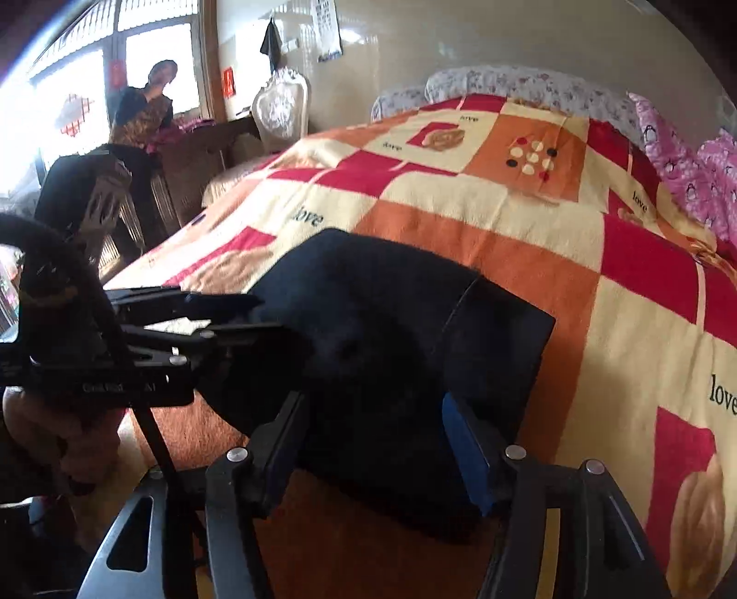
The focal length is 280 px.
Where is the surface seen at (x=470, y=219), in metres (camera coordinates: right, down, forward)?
(0.098, -0.104, 0.254)

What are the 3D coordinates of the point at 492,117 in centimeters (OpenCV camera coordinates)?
(33.7, -57.2, 57.2)

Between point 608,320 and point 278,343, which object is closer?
point 278,343

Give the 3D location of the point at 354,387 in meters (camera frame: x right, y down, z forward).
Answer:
(-0.007, 0.029, 0.128)

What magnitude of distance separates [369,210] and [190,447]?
0.932 feet

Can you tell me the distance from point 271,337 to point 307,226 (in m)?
0.216

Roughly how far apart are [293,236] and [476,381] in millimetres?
270

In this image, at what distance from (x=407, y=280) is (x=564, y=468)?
11.8 centimetres

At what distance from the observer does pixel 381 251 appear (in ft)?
0.548

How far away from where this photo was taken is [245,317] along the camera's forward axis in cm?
17.8

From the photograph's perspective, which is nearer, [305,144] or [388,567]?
[388,567]

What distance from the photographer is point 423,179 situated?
30.4cm

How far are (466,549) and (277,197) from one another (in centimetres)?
45.2

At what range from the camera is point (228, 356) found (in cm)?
12.8

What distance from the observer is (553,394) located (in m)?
0.146

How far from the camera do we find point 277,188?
1.305 ft

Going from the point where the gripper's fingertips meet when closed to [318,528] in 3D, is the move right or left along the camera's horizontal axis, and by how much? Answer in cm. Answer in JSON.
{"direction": "left", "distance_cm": 2.6}

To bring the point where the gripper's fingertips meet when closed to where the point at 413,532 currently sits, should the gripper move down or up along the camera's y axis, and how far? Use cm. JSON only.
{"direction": "down", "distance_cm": 5.8}

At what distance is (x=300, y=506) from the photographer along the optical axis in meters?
0.115

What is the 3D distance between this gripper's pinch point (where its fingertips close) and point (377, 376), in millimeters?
13

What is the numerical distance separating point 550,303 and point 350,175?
302mm

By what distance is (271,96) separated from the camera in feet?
3.867

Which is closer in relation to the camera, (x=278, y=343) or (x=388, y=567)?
(x=388, y=567)

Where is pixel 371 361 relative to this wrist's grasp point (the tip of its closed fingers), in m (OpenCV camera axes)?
(0.000, -0.019, 0.003)

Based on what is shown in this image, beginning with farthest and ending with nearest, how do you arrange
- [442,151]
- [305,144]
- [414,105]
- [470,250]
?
[414,105] > [305,144] > [442,151] > [470,250]

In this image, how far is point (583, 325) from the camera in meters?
0.173

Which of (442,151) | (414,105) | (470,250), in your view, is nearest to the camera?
(470,250)
